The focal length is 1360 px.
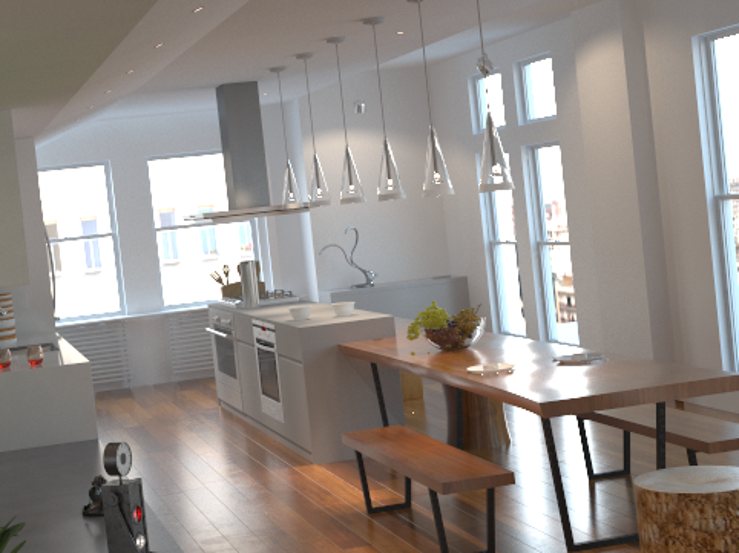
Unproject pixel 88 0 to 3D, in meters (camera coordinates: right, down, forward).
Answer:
(-0.86, -0.85, 4.08)

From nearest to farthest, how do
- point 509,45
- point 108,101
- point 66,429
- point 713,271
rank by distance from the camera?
point 66,429
point 713,271
point 108,101
point 509,45

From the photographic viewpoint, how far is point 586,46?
967 centimetres

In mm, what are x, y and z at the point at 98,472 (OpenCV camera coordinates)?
(-1319, 960, 6550)

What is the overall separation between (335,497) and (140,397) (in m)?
5.00

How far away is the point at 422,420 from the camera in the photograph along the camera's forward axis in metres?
9.42

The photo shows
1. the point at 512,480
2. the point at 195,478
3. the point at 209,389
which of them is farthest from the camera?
the point at 209,389

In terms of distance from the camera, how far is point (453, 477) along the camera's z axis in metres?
5.70

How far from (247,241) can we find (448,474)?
7588 mm

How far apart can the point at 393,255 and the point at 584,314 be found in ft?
9.22

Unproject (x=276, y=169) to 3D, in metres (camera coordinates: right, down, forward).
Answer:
(-0.89, -1.03, 12.98)

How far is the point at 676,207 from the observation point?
29.7 ft

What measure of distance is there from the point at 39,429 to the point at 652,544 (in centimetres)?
369

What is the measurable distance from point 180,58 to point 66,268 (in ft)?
15.9

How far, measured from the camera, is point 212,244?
13.0 m

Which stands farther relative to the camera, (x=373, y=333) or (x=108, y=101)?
(x=108, y=101)

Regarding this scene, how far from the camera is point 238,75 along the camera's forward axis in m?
9.71

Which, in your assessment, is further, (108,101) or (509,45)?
(509,45)

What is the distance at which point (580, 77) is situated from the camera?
981 cm

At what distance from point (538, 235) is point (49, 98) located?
5.23 metres

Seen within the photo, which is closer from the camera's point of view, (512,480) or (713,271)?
(512,480)

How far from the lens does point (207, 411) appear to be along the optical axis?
10.7 m

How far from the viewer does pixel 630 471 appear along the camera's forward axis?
731 centimetres
